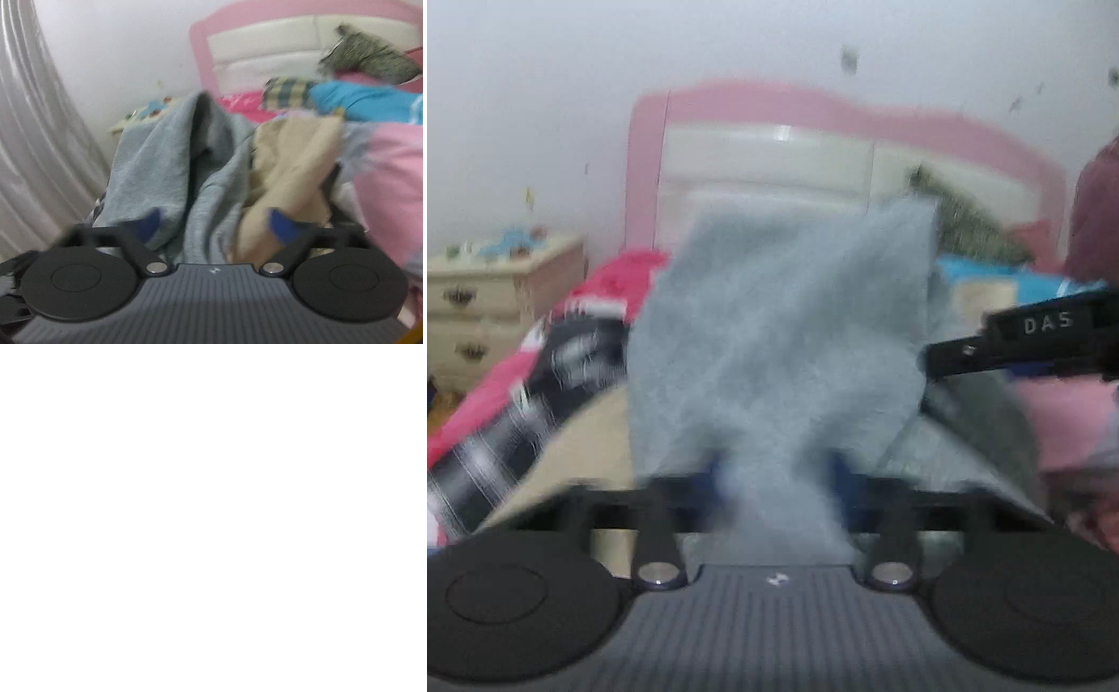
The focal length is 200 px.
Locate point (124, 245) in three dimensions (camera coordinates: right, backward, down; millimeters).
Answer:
(-33, -64, 26)

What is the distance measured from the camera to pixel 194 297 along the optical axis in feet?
0.145

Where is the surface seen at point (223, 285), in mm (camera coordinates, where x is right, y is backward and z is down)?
(2, -49, 31)

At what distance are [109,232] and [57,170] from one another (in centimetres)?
125.3

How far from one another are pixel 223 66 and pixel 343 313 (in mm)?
987

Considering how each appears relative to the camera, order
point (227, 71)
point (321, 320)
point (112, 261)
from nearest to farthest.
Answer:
point (321, 320) → point (112, 261) → point (227, 71)

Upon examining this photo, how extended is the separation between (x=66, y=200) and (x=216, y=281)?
1.306 meters

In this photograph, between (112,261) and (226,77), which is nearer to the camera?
(112,261)

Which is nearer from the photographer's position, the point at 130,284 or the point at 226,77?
the point at 130,284

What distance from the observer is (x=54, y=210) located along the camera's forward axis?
3.026 ft

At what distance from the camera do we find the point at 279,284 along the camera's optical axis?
48mm

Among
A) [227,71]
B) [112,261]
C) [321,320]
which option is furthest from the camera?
[227,71]

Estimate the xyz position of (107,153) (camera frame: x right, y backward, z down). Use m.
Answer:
(-0.814, -1.328, -0.166)

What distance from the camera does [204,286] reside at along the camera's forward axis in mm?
48

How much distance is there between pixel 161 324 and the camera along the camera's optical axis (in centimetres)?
3.5

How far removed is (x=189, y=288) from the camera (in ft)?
0.155

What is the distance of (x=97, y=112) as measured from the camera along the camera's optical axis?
3.957ft

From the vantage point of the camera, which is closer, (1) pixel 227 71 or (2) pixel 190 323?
(2) pixel 190 323

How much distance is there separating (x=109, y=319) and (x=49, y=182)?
1.299 m

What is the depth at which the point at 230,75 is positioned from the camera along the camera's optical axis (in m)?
0.859

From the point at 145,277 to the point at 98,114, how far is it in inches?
59.20

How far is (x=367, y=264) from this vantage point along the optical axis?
4.7 centimetres
